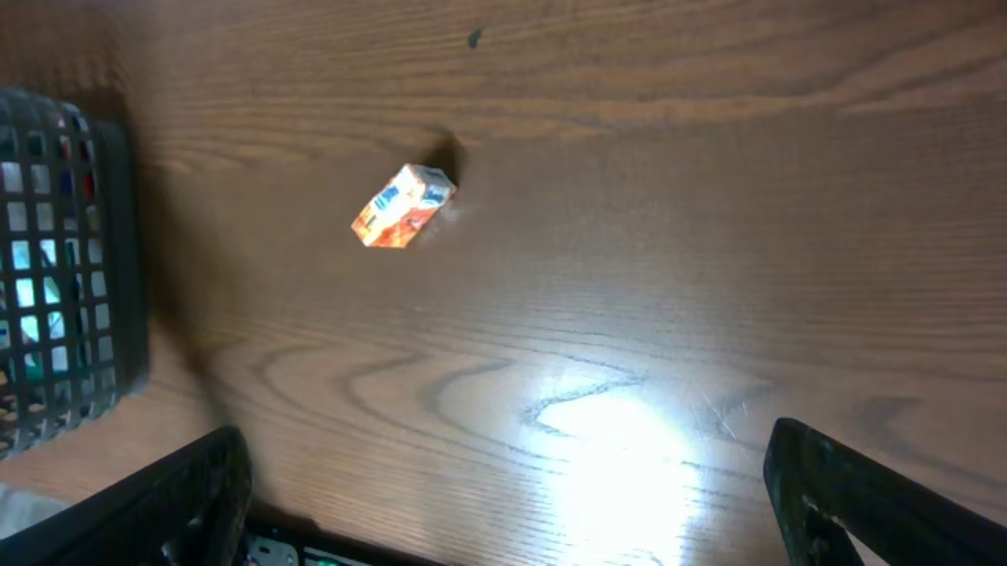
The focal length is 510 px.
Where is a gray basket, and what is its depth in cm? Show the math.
Location: (71, 290)
Edges: (73, 107), (73, 428)
Span in pixels = 428 - 107 = 321 px
Actual span ≈ 34.9 cm
Distance = focal length * actual span / span in pixels = 510 * 34.9 / 321 = 55.4 cm
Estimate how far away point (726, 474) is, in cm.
36.9
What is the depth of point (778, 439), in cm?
9.1
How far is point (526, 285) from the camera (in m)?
0.41
